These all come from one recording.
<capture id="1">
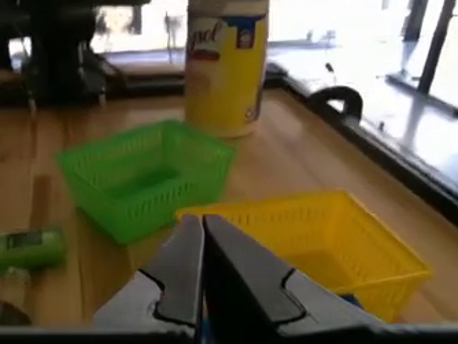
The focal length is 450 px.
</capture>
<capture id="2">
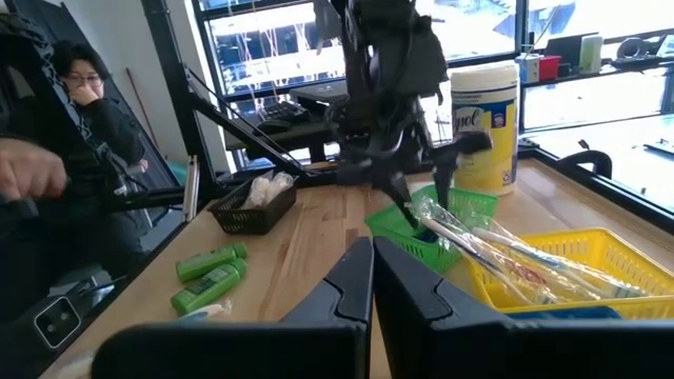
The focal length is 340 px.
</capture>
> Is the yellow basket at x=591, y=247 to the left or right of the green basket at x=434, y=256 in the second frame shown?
Right.
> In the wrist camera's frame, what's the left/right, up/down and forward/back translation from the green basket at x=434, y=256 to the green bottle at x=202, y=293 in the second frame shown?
Left 273 millimeters, down 52 millimeters and forward 36 millimeters.
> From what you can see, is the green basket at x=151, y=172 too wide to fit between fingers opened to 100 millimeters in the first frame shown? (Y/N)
Y.
